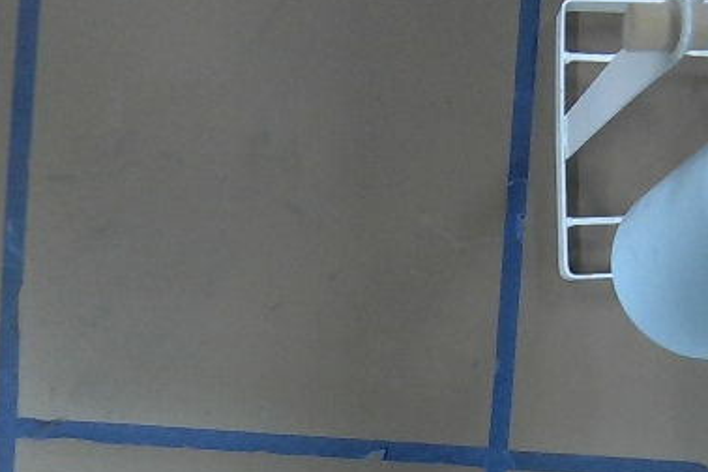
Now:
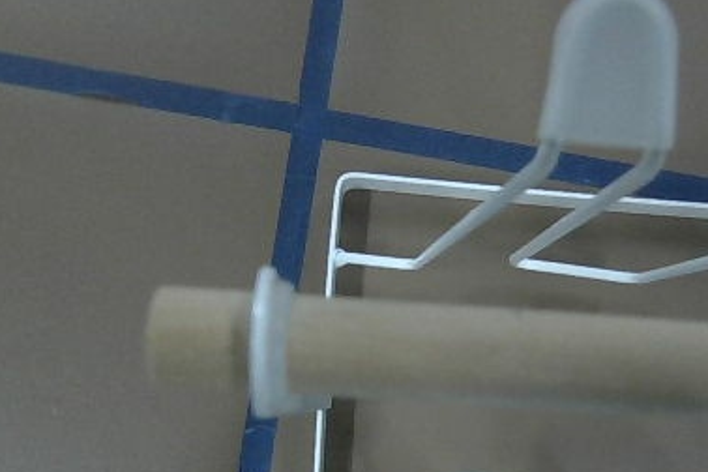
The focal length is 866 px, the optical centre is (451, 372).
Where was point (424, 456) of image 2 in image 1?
[627, 190]
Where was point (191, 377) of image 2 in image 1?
[649, 41]
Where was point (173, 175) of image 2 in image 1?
[445, 13]
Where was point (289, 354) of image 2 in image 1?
[698, 23]
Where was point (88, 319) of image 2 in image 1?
[400, 116]
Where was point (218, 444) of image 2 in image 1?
[492, 193]
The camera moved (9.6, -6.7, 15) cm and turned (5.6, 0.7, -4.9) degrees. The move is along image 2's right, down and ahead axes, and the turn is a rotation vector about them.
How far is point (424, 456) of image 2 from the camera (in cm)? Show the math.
In image 1: (627, 190)
Lens distortion: small
Without the rotation = (627, 190) rotated by (-5.6, -0.7, 4.9) degrees = (625, 292)
Parallax in x = 625 − 424 = 201 px
Pixels from centre = 625 − 451 = 174 px
Depth = (focal length × move right − pixels from centre × move ahead) ÷ parallax = (866 × 9.6 − 174 × 15) ÷ 201 = (8313.6 − 2610) ÷ 201 = 5703.6 ÷ 201 = 28.4 cm
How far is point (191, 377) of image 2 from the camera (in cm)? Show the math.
In image 1: (649, 41)
Lens distortion: small
Without the rotation = (649, 41) rotated by (-5.6, -0.7, 4.9) degrees = (655, 152)
Parallax in x = 655 − 191 = 464 px
Pixels from centre = 655 − 451 = 204 px
Depth = (focal length × move right − pixels from centre × move ahead) ÷ parallax = (866 × 9.6 − 204 × 15) ÷ 464 = (8313.6 − 3060) ÷ 464 = 5253.6 ÷ 464 = 11.3 cm
